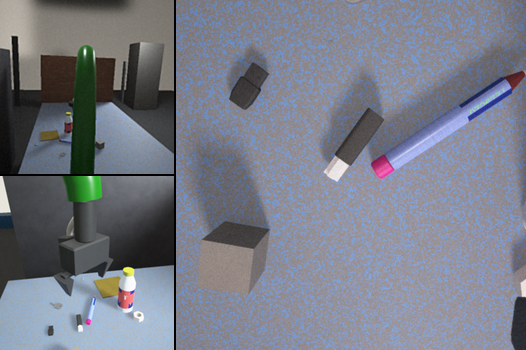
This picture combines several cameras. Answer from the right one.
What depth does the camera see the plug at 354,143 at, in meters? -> 0.217 meters.
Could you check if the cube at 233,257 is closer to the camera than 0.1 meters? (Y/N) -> N.
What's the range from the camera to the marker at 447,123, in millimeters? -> 211 millimeters.
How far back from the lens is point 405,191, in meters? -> 0.237 meters.
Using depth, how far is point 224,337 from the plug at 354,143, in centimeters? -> 19.6 centimeters.
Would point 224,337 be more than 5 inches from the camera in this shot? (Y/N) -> Y.
